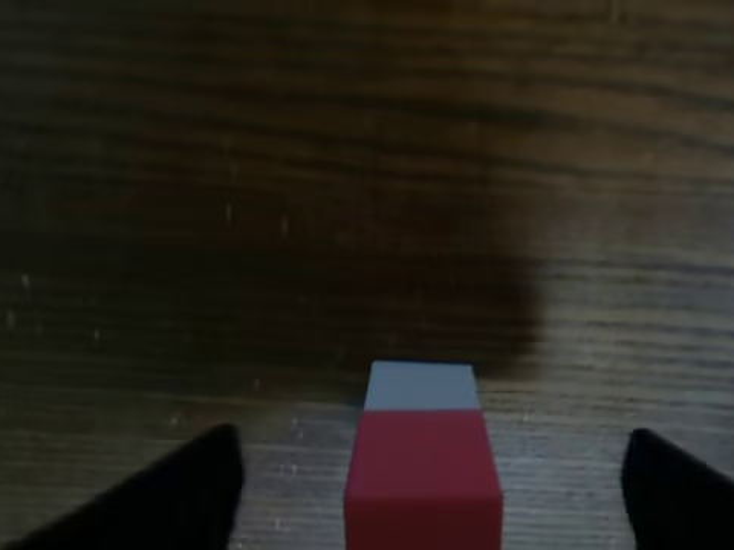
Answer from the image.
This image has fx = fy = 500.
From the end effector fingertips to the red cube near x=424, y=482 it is 15 millimeters.
